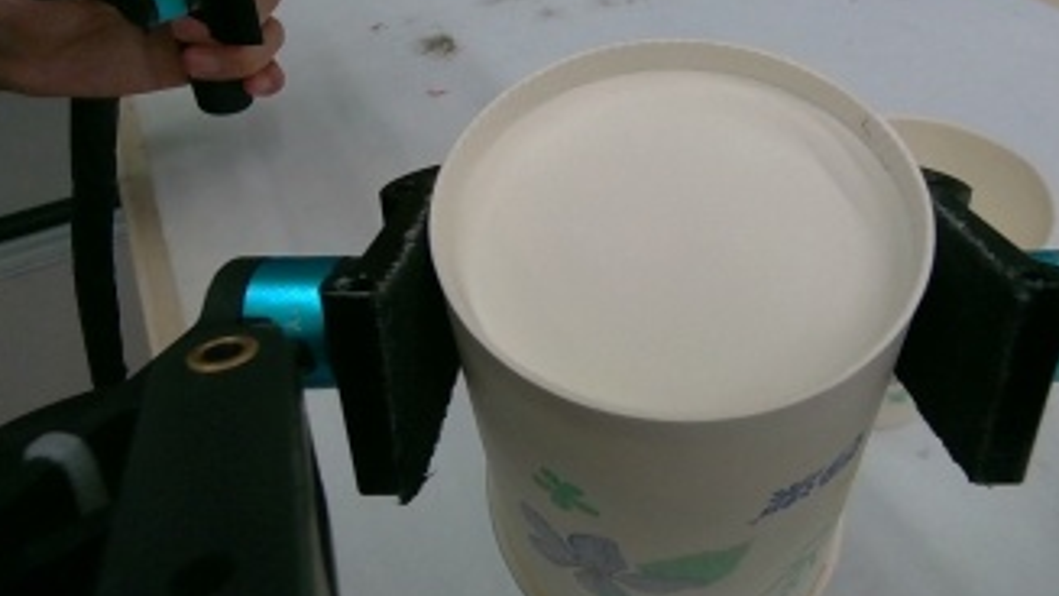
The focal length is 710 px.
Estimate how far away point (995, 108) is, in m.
0.36
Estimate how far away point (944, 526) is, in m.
0.21
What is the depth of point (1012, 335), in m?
0.08
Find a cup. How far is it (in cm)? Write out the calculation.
Pixel: (678, 286)
Opposite edges: (458, 341), (901, 341)
Size in pixels = 901 - 458 = 443 px
True size ~ 5.0 cm
Depth = focal length * true size / size in pixels = 710 * 5.0 / 443 = 8.0 cm
